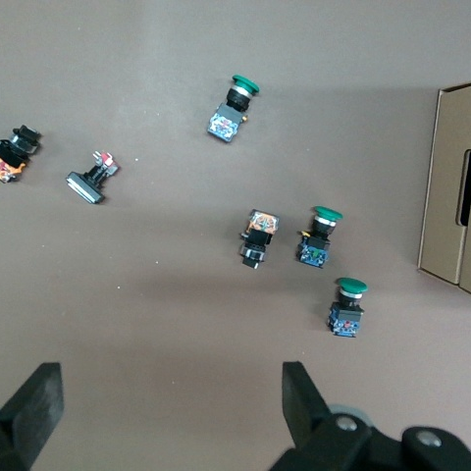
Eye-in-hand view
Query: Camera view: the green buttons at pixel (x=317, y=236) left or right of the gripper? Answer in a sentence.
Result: The green buttons at pixel (x=317, y=236) is positioned to the gripper's right.
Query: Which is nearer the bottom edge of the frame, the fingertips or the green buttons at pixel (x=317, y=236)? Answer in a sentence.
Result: The fingertips are closer to the bottom edge than the green buttons at pixel (x=317, y=236).
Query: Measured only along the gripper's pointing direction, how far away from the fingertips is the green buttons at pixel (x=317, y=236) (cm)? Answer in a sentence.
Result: In the pointing direction, the distance still to close between the jaws and the green buttons at pixel (x=317, y=236) is 35.3 cm.
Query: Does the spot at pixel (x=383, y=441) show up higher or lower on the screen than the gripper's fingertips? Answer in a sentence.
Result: The spot at pixel (x=383, y=441) is lower in the frame.
